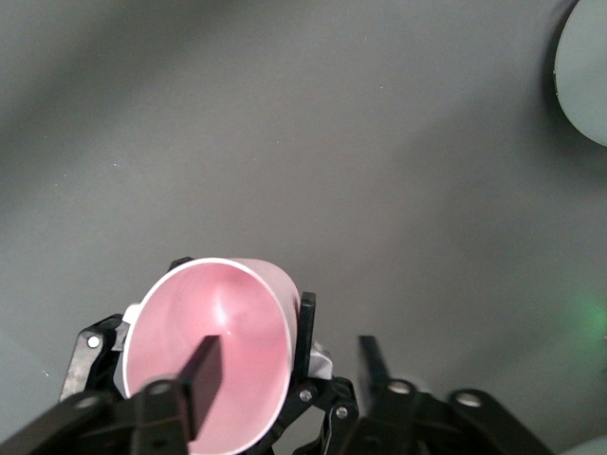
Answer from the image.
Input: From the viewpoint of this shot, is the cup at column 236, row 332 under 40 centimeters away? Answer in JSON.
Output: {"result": true}
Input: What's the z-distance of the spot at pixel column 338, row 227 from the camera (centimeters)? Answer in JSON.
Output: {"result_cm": 57.4}
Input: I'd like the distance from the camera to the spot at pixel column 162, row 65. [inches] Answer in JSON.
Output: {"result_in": 19.8}
